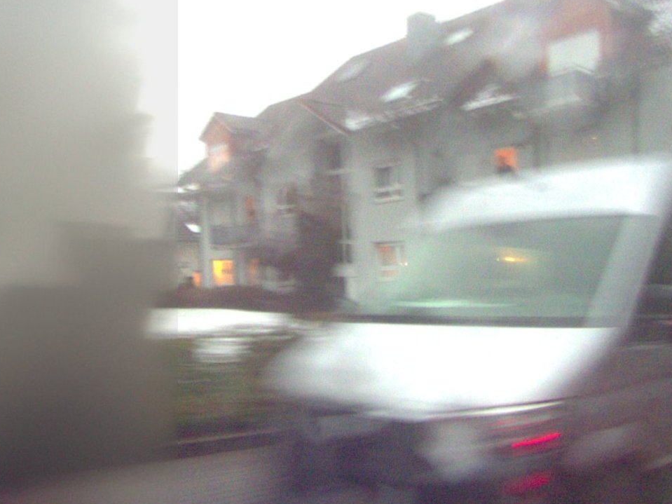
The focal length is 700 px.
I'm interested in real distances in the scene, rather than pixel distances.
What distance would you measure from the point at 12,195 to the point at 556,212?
26.2ft

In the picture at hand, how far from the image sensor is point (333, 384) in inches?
152

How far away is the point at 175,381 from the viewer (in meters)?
6.49

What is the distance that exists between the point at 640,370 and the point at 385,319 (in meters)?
1.42

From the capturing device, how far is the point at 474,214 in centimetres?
506

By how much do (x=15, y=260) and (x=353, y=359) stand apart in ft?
24.6

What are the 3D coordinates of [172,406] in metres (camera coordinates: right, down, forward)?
(-1.48, 1.35, 6.12)

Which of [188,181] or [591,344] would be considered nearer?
[591,344]

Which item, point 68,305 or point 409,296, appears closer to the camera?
point 409,296

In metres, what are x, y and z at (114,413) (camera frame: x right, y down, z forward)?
(-1.87, 1.31, 5.64)

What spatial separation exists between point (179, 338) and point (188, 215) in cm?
3786

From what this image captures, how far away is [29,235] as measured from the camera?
991 cm

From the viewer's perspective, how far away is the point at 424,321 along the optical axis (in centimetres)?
415

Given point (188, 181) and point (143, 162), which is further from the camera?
point (188, 181)

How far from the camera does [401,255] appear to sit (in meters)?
5.31

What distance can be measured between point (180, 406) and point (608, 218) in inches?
151

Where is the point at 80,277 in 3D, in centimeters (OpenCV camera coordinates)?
(-394, 36, 1041)

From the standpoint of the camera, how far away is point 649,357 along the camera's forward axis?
3.94 m

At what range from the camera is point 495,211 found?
4947 mm

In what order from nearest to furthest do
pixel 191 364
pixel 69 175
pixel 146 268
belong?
pixel 191 364, pixel 69 175, pixel 146 268

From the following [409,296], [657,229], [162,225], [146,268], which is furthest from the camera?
[162,225]

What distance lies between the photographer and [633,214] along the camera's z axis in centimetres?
431

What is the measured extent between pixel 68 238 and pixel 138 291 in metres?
6.64
